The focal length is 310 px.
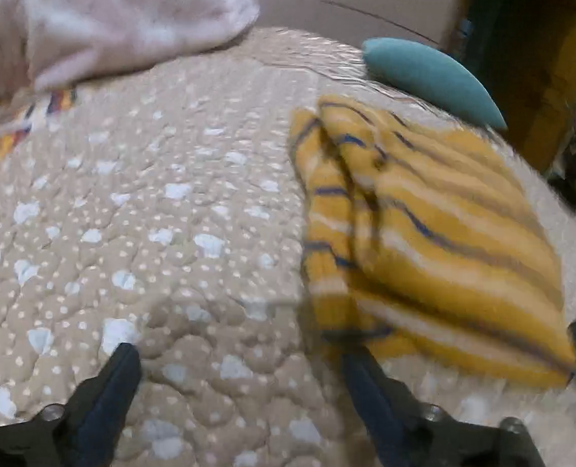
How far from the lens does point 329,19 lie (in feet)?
5.596

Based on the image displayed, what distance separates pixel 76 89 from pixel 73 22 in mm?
97

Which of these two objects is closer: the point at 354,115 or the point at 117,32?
the point at 354,115

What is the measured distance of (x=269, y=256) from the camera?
0.162 metres

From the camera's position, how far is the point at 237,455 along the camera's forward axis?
3.40 inches

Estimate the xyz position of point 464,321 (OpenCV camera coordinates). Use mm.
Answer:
(81, 37, 120)

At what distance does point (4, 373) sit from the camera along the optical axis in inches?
2.83

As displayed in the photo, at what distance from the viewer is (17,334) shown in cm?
8.6

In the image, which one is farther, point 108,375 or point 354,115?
point 354,115

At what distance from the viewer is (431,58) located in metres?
0.671

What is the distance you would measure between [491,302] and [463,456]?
81mm

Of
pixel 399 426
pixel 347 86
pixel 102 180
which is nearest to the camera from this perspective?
pixel 399 426

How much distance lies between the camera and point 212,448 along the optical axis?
0.280ft

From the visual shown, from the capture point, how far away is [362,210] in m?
0.143

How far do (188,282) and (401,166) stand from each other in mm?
119

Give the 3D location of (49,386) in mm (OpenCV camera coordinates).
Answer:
(-85, 54, 78)

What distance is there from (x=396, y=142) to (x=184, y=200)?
13.4 centimetres

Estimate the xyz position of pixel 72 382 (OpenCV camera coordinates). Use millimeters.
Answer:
(-77, 53, 83)

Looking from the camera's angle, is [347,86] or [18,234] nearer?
[18,234]

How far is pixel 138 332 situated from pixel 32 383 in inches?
1.95

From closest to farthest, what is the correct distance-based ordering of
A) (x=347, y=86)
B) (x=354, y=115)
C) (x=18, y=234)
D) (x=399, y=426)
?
1. (x=399, y=426)
2. (x=18, y=234)
3. (x=354, y=115)
4. (x=347, y=86)

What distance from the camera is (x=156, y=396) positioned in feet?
0.306

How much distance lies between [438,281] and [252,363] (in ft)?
0.263
